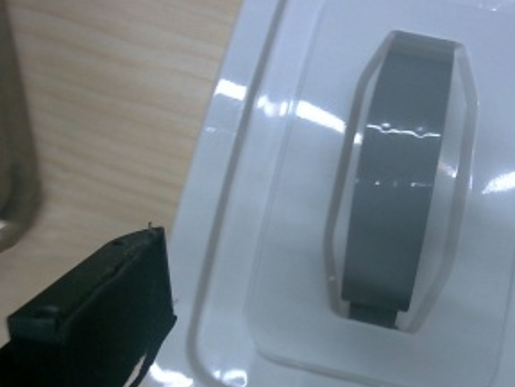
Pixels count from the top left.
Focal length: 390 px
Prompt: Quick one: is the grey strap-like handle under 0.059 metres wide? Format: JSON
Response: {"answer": true}

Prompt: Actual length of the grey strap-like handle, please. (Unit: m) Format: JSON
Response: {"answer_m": 0.106}

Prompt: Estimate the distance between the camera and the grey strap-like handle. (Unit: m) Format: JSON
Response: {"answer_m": 0.123}

